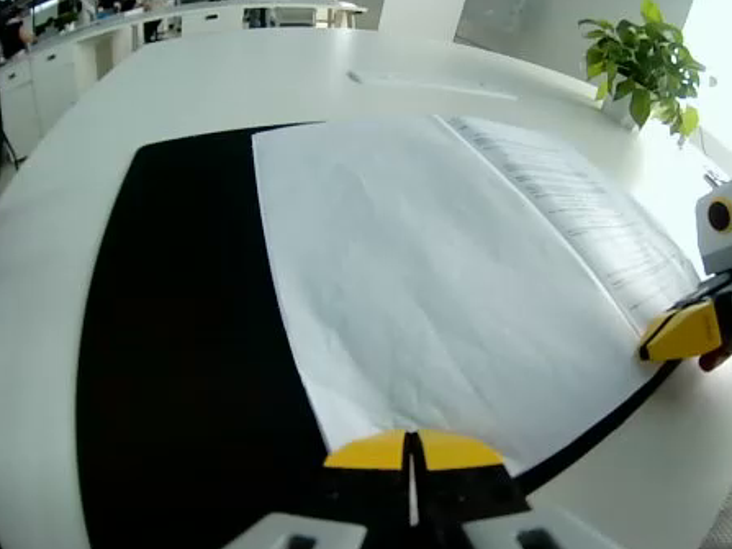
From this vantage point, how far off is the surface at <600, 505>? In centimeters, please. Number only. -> 10.0
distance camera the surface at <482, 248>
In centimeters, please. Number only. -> 19.8
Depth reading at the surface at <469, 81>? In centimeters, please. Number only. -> 53.1
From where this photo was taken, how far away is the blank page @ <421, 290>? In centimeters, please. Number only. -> 17.3
